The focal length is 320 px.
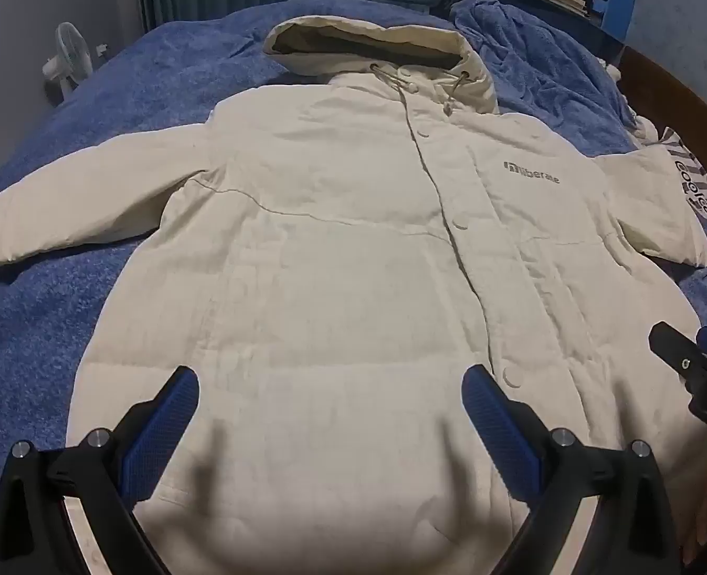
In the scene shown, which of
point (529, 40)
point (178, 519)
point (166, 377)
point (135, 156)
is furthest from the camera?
point (529, 40)

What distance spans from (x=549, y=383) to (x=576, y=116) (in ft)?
2.182

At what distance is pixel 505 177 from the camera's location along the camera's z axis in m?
0.318

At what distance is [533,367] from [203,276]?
0.709ft

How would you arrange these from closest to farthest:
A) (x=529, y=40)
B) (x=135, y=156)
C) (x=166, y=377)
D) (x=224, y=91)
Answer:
(x=166, y=377) < (x=135, y=156) < (x=224, y=91) < (x=529, y=40)

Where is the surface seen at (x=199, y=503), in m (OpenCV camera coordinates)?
(-0.069, 0.101, 0.112)

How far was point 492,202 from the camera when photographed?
0.290 m

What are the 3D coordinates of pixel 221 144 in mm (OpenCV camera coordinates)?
(-131, -144, 281)

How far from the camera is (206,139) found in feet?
0.959

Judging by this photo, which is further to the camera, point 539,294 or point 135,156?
point 135,156

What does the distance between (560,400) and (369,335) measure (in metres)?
0.125

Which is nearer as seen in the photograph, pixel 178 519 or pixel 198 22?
pixel 178 519

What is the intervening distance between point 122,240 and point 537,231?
379mm

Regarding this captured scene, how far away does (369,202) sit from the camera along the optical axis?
26.7cm

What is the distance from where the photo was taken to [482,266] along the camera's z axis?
0.232 metres

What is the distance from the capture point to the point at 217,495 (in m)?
0.116

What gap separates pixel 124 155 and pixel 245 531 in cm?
35.7

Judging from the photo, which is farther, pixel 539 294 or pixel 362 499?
pixel 539 294

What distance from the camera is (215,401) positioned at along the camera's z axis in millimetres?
145

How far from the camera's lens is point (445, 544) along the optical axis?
4.21 inches

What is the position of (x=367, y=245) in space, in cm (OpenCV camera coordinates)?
(1.0, -3.1, 23.5)

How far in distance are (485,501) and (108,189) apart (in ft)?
1.190

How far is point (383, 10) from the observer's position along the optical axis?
647 mm
